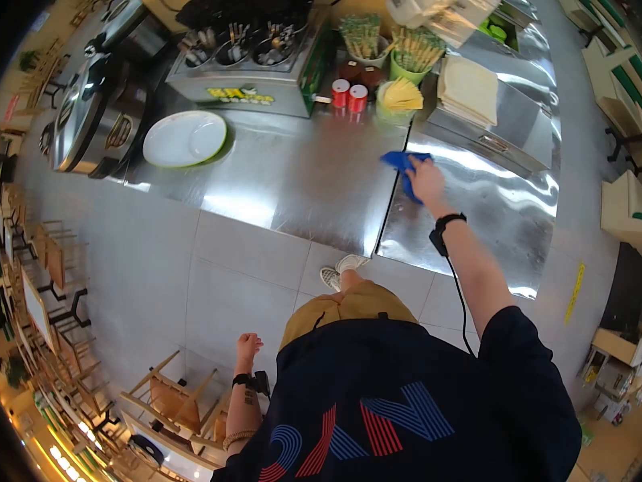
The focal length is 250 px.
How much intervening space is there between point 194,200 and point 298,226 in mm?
362

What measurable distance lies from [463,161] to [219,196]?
4.176 ft

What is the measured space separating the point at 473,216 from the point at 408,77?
45.7 cm

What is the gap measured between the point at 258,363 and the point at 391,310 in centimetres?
149.4

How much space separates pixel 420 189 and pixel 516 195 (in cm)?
42.9

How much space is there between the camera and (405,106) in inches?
22.51

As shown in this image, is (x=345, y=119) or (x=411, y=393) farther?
(x=345, y=119)

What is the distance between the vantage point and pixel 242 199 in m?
0.70

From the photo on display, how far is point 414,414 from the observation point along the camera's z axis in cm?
20.7

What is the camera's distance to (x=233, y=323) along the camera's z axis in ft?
5.34

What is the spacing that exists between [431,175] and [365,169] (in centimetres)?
19.0

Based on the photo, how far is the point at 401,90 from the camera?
0.56 meters

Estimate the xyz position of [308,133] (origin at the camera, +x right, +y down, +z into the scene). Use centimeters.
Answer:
(-3.9, -31.6, 67.9)

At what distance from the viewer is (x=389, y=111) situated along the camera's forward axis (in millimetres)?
592

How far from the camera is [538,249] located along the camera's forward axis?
0.61 metres

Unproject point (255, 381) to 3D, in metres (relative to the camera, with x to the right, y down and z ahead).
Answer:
(-0.182, 0.370, 0.560)

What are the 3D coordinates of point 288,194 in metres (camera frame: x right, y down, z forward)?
(-0.093, -0.129, 0.681)

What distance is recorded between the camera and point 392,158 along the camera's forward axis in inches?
25.65

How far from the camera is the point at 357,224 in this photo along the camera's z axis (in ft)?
2.20
